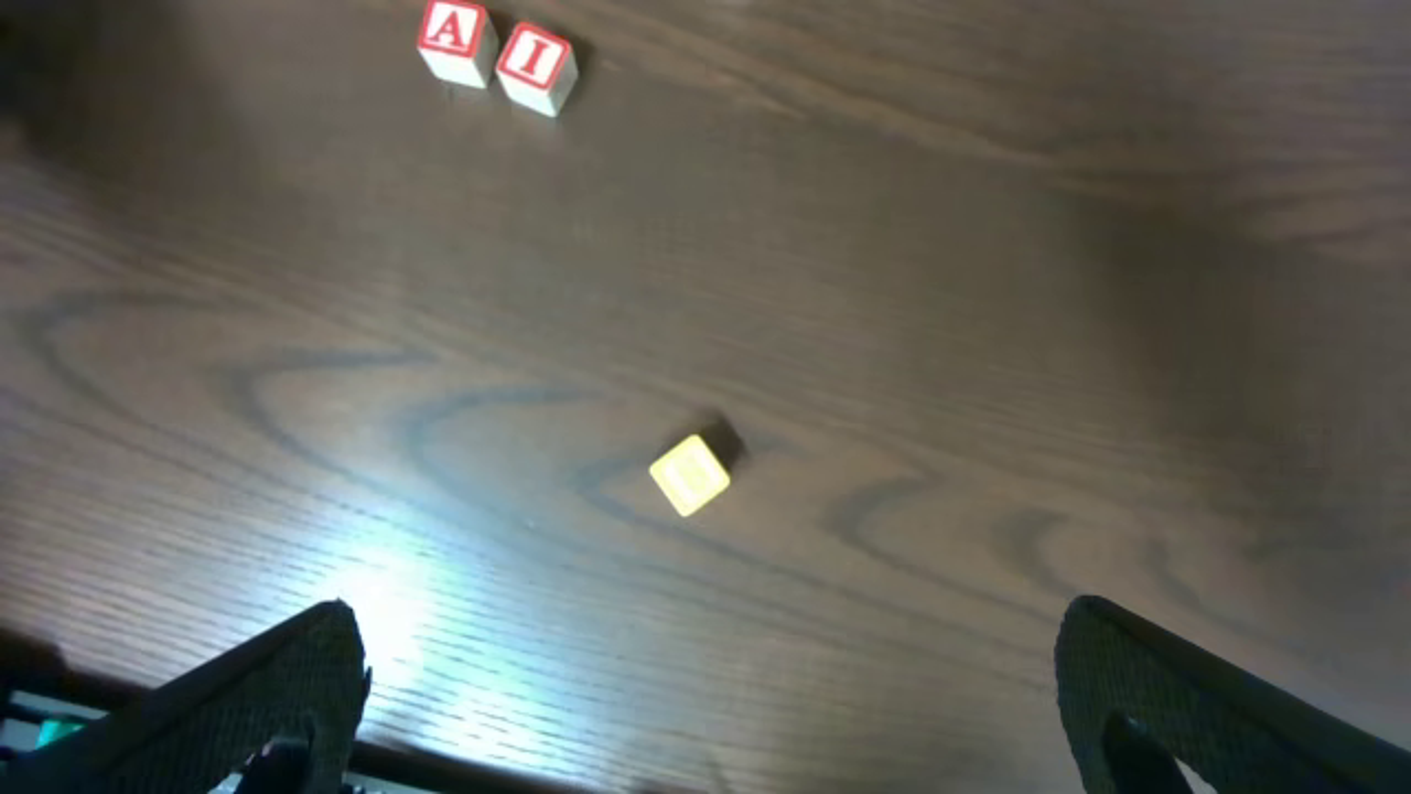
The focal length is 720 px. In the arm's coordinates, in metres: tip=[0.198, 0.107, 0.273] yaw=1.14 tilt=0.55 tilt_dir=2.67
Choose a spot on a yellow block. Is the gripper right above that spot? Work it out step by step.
Yellow block: at (688, 473)
Going straight down, the gripper lands at: (686, 522)
Error right in the picture ≈ 0.000 m
Error up in the picture ≈ 0.026 m
Picture right, in the arm's axes = (cos(yaw), sin(yaw)) = (cos(1.14), sin(1.14)) = (0.418, 0.909)
Picture up, in the arm's axes = (-sin(yaw), cos(yaw)) = (-0.909, 0.418)
Move = error right × picture right + error up × picture up = 0.000 × (0.418, 0.909) + 0.026 × (-0.909, 0.418) = (-0.024, 0.011) m
Goal = tip + move = (0.198, 0.107) + (-0.024, 0.011) = (0.174, 0.118) m
Length of the move = √((-0.024)² + 0.011²) = 0.026 m
Lined up (within 0.02 m)? 0.026 ≥ 0.02, so no
